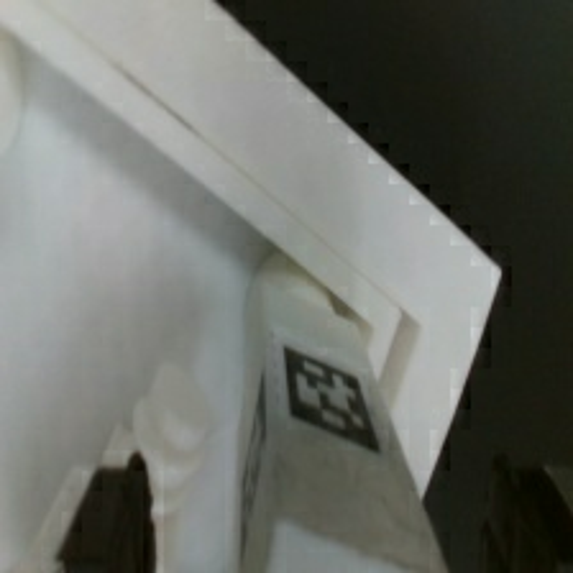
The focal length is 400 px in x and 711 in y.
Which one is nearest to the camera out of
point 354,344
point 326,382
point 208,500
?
point 326,382

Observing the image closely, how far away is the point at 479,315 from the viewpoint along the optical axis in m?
0.135

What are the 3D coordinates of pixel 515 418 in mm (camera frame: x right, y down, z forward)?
(98, 33, 177)

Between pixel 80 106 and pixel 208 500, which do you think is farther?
pixel 208 500

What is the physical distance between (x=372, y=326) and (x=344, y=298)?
0.011 m

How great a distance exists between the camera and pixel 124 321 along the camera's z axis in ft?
0.500

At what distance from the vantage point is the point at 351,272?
12.8 cm

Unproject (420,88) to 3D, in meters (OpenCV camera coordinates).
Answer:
(0.048, -0.040, 0.149)

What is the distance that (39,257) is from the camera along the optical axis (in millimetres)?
145

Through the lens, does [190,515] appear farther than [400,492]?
Yes

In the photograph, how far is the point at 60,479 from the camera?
0.161 meters

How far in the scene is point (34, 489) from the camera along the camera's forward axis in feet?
0.526

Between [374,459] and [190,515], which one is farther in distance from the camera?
[190,515]

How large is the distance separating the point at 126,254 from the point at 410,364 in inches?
4.06

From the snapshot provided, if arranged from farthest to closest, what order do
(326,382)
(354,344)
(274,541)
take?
(354,344)
(326,382)
(274,541)

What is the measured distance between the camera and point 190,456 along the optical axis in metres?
0.139

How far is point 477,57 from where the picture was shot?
149 millimetres

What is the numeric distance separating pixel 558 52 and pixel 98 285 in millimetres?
178

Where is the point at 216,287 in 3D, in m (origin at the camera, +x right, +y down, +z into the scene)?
(-0.028, 0.001, 0.154)

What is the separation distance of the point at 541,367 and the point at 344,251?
0.345ft

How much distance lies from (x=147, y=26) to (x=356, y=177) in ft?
0.210

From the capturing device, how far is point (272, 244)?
15.2 cm

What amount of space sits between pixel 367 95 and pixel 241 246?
56mm
